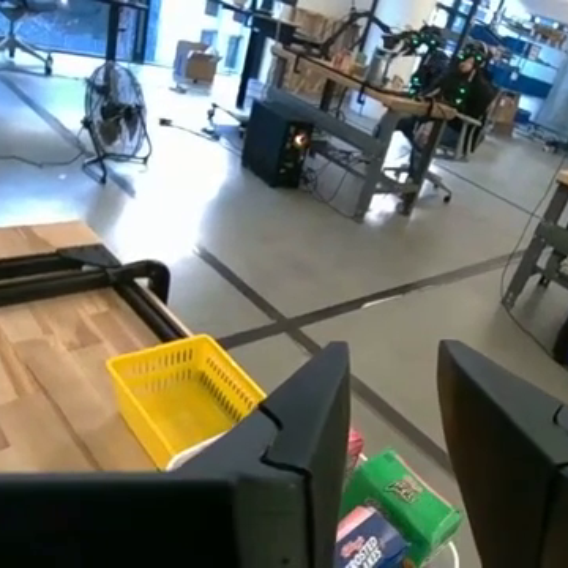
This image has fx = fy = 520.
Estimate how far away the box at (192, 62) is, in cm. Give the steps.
Actual span ≈ 42.7 cm
Opposite edges: (174, 62), (218, 62)
Span in the image = 218 - 174 = 44 px
Distance from the camera = focal length · actual span / span in the image = 520 · 42.7 / 44 = 504.6 cm
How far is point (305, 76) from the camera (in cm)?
378.0
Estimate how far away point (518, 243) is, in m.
4.114
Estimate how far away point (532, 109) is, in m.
5.221
